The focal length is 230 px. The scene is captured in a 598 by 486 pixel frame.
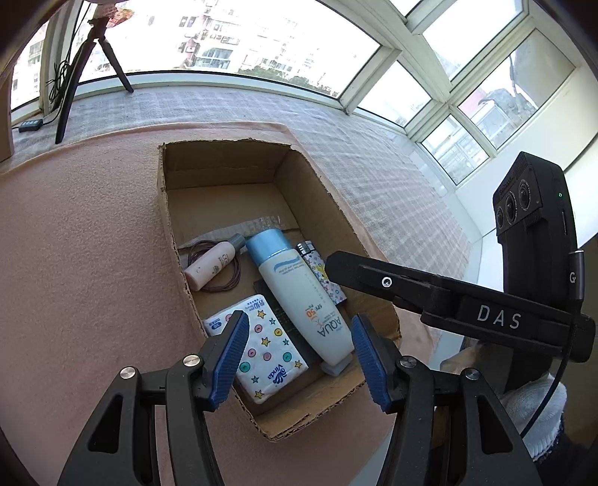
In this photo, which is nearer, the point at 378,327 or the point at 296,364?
the point at 296,364

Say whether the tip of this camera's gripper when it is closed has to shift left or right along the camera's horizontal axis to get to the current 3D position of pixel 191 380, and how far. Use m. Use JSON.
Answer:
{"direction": "left", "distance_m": 0.038}

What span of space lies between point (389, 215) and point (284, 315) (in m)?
0.342

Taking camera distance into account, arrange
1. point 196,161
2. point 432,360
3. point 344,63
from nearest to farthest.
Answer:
point 196,161 < point 432,360 < point 344,63

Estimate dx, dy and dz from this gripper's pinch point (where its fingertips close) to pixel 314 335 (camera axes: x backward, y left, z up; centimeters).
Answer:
(-6.0, -1.2, -3.5)

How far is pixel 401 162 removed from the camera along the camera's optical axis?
734mm

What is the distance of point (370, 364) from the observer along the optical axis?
0.271ft

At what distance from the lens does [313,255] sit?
260 mm

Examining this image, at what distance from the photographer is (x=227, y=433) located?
140 millimetres

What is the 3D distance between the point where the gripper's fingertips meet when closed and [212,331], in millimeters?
68

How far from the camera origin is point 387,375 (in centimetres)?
6.9

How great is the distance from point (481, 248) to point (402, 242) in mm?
834

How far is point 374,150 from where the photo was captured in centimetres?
64.1

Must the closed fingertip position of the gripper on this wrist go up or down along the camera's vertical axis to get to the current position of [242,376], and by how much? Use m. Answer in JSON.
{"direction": "down", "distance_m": 0.051}

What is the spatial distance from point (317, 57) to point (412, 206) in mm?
523

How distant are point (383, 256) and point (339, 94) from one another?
0.680m

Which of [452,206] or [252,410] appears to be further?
[452,206]

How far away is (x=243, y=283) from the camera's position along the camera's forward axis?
0.707 feet

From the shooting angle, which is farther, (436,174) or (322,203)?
(436,174)

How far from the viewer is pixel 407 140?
1111 mm

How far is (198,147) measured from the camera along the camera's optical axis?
0.200 meters

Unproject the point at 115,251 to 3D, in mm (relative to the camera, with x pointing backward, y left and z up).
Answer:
(-165, 174, 4)

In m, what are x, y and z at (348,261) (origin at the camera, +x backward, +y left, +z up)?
(-0.121, -0.026, -0.004)

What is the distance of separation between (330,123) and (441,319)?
2.136 feet

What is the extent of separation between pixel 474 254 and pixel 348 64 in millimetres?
849

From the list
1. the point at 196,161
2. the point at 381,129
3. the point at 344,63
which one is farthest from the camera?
the point at 381,129

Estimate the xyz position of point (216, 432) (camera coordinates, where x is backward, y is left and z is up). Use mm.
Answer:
(-137, 68, -144)
